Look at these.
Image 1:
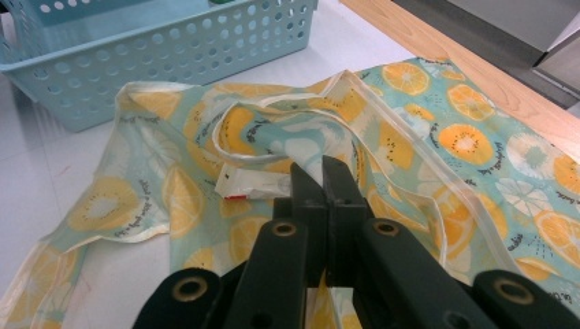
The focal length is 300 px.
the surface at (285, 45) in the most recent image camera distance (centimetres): 33.3
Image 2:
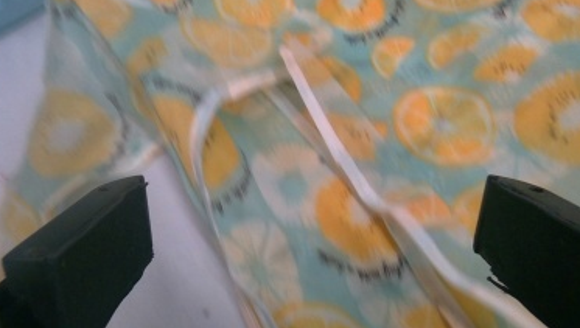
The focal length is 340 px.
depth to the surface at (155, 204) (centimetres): 17.4
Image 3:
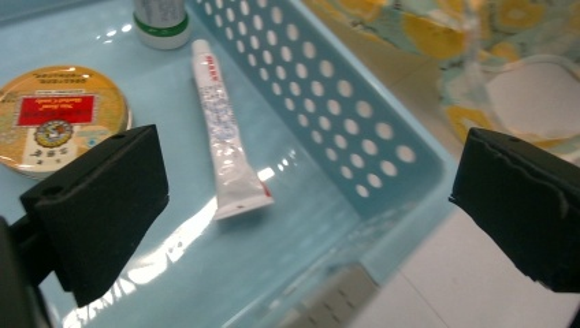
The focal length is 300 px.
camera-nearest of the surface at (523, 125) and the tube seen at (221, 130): tube seen at (221, 130)
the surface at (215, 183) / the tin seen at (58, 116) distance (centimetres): 9.4
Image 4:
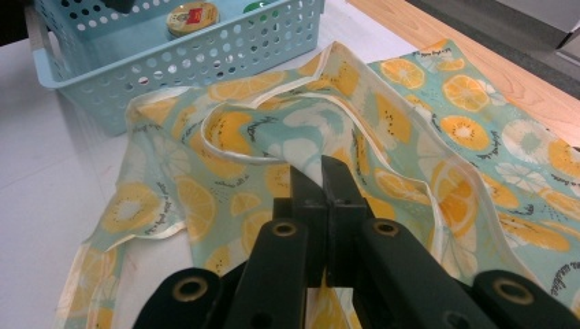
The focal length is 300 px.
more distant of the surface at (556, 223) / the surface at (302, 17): surface at (302, 17)
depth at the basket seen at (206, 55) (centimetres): 29.8
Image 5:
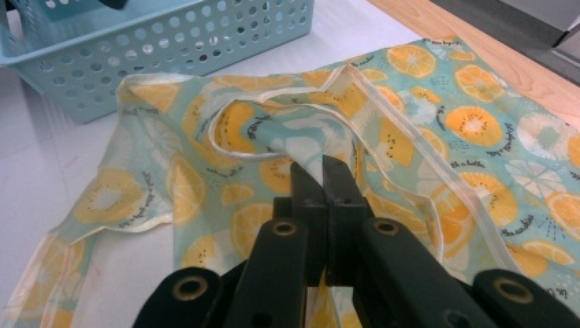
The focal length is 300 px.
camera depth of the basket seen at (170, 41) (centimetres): 26.1
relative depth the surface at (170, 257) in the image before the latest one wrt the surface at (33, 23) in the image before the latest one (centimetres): -4.7
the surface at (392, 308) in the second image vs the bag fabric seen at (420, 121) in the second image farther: bag fabric seen at (420, 121) in the second image
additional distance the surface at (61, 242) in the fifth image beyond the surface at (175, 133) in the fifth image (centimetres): 3.0
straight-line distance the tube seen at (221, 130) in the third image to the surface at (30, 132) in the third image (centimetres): 10.0
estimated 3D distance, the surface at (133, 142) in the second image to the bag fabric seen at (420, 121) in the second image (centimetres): 16.0
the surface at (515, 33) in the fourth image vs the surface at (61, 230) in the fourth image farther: surface at (515, 33) in the fourth image
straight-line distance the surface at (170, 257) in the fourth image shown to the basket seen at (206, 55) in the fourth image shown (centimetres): 19.3
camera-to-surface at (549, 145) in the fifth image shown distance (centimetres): 24.4
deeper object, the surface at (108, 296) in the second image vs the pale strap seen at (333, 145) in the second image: pale strap seen at (333, 145) in the second image
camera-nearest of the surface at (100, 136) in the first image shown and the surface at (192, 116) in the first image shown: surface at (192, 116) in the first image shown
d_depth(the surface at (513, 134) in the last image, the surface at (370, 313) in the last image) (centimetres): 18.5
